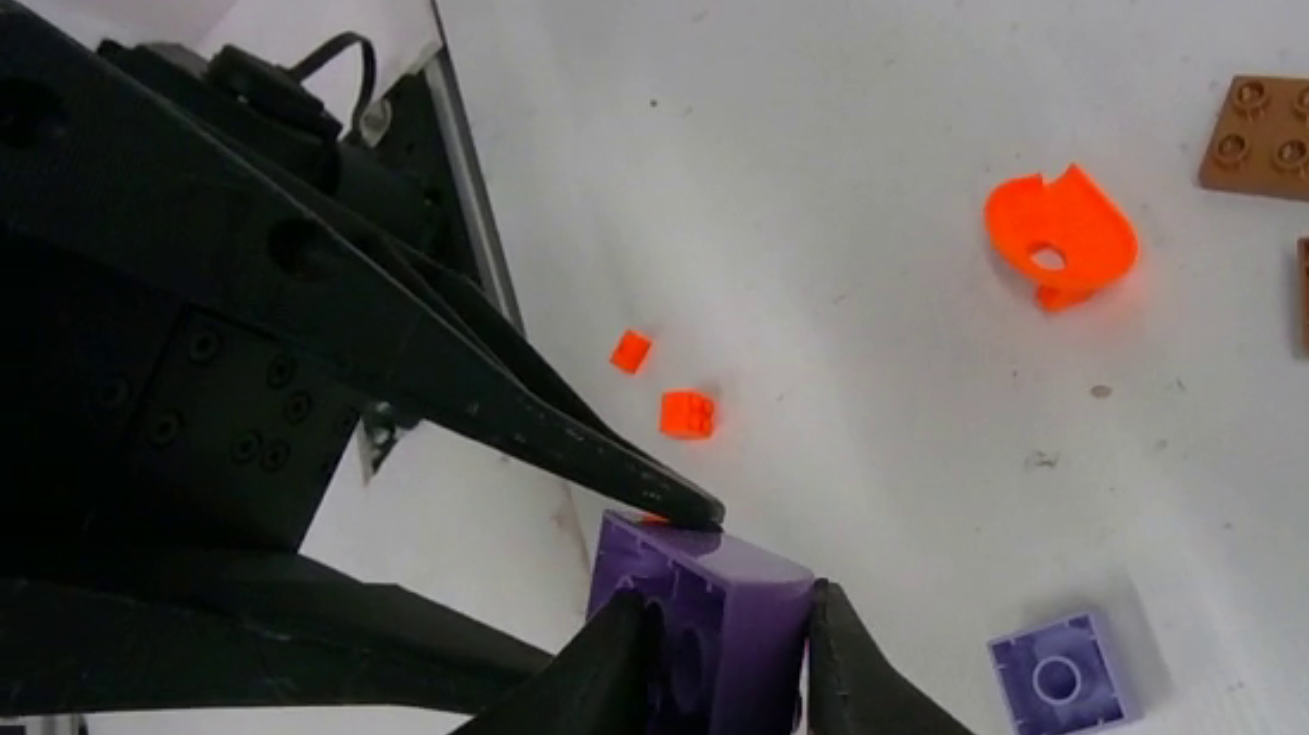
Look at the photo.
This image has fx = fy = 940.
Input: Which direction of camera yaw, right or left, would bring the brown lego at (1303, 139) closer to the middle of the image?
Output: right
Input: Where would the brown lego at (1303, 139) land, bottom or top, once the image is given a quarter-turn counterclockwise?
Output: top
